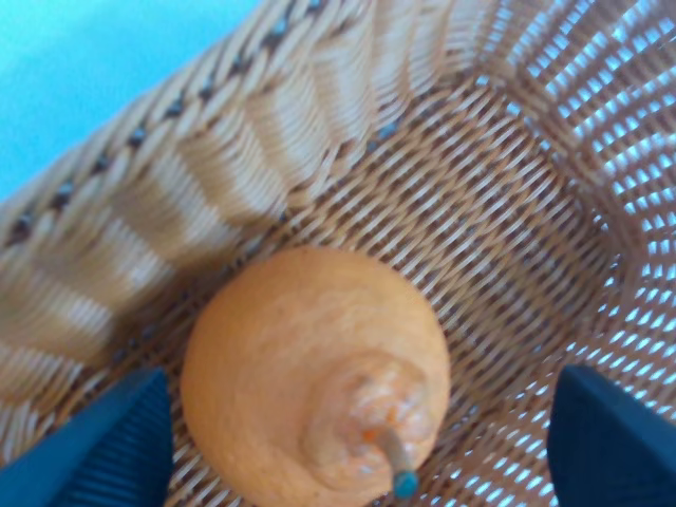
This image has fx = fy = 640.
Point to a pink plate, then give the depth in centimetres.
Pink plate not found
